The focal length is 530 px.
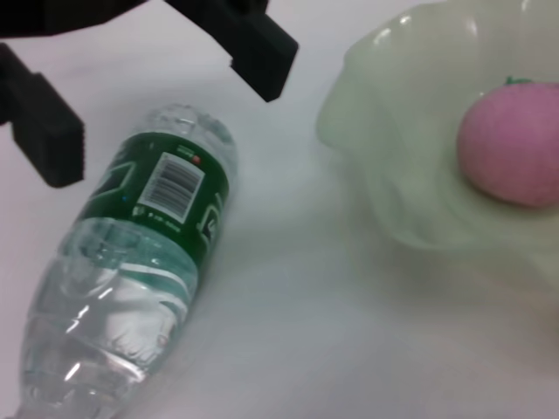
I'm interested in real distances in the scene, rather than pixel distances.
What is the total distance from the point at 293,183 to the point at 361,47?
0.280 feet

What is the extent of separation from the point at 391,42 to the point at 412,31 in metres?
0.02

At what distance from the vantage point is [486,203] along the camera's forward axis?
11.03 inches

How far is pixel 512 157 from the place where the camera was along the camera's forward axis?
9.80 inches

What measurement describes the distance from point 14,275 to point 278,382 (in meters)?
0.15

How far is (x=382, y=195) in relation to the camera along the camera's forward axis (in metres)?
0.25

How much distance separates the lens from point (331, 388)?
22.4 cm

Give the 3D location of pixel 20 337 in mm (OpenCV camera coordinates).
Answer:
(-124, 59, 250)

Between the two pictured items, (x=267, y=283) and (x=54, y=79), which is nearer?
(x=267, y=283)

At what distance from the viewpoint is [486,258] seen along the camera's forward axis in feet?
0.86

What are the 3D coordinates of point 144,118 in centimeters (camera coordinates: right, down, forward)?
(-7.0, -4.6, 26.3)

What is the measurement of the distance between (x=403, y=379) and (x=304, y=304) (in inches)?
2.21

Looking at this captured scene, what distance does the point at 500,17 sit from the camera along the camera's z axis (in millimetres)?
320

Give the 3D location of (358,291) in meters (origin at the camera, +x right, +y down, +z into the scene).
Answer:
(0.035, 0.039, 0.256)

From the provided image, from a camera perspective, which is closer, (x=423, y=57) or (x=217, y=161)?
(x=217, y=161)

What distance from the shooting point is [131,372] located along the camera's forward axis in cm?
19.9

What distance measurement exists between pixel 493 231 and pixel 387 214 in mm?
53

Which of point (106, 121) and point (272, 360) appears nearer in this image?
point (272, 360)

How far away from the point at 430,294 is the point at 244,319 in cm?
8.9

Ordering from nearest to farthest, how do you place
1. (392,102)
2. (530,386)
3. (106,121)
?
1. (530,386)
2. (392,102)
3. (106,121)

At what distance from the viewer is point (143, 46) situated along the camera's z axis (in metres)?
0.42

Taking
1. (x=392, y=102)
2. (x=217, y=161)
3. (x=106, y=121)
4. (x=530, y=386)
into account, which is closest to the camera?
(x=530, y=386)

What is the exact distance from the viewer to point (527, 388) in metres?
0.22
